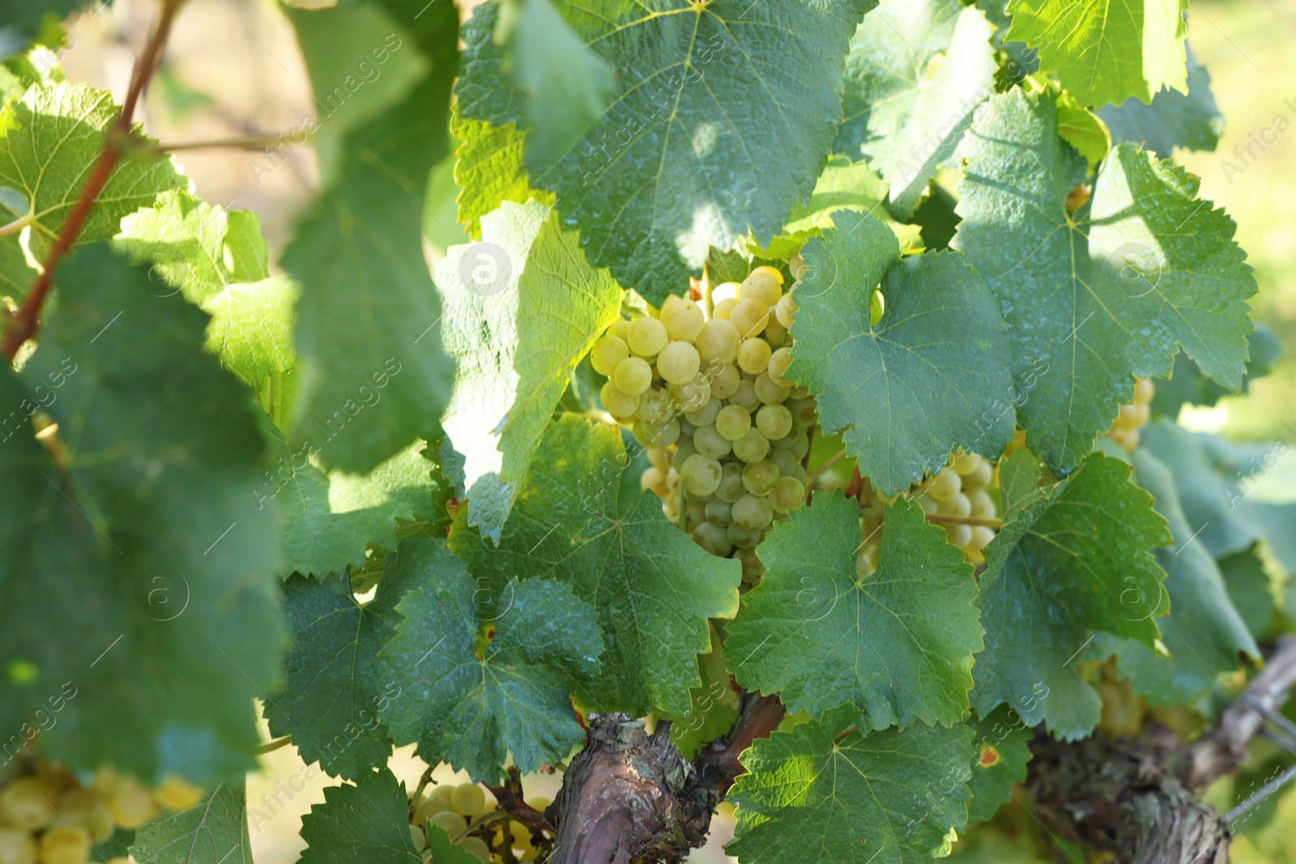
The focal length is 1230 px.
(1) For my lab report, what is the width of the bunch of green grapes at (x=716, y=410)?
Solution: ~3.3 inches
(2) How far apart are the grape leaf at (x=1095, y=272) and the bunch of green grapes at (x=716, y=410) in real space, point to point?
Solution: ~7.3 inches
(3) Quick one: depth of the bunch of green grapes at (x=716, y=410)?
Solution: ~21.6 inches
